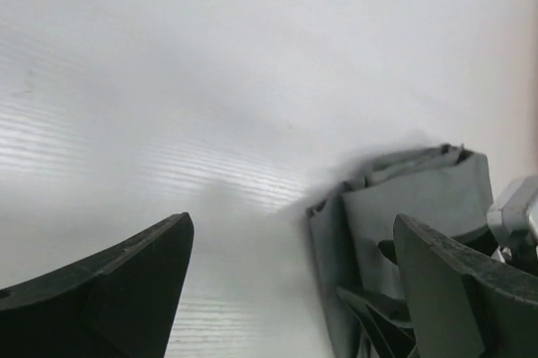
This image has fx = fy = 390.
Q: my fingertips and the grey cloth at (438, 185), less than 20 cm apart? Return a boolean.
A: false
